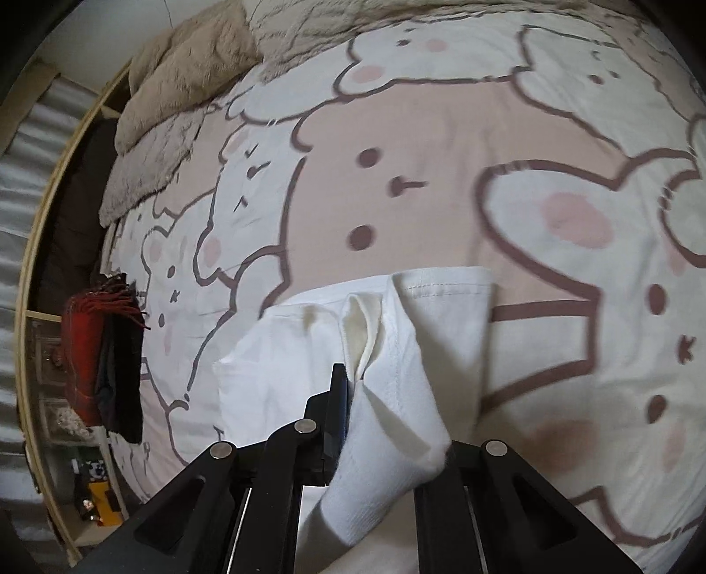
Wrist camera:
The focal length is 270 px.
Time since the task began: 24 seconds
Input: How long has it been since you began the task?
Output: 24 seconds.
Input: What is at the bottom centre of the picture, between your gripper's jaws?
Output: It's a piece of white fabric, bunched up and partly folded.
Input: am i right that the garment at pixel (309, 353) is further from camera than the surface at (203, 274)
True or false?
Output: false
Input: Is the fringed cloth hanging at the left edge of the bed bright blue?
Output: No, it's red and dark.
Input: What's the distance to the surface at (444, 210) from the camera position?
Output: 20.0cm
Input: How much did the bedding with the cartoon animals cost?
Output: I can't tell from the photo.
